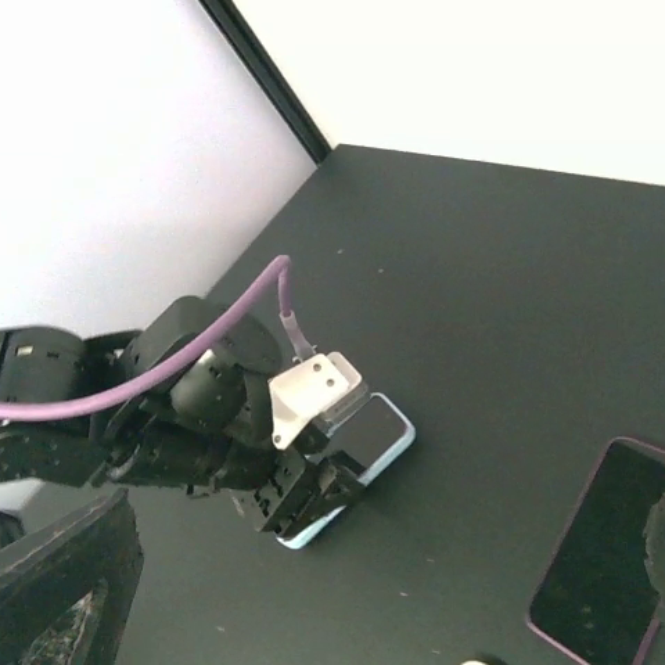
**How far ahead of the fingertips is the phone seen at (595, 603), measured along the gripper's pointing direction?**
16.5cm

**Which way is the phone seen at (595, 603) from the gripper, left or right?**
Right

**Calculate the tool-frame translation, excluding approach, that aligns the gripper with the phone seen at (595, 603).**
13.3cm right / 23.3cm down

